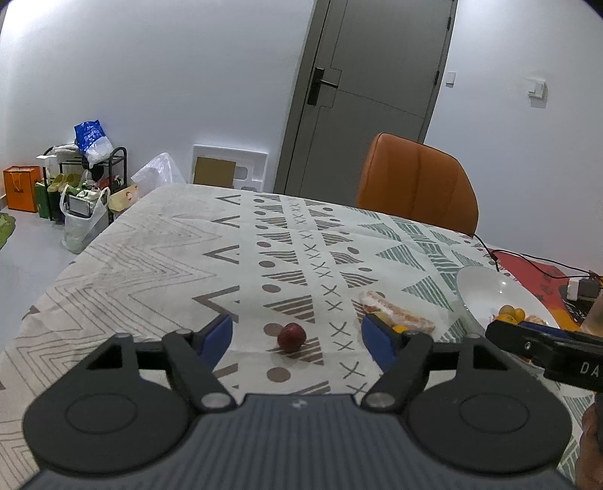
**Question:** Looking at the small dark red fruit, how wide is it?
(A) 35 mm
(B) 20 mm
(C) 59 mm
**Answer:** (B)

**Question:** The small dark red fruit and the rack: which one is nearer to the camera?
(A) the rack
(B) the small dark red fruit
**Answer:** (B)

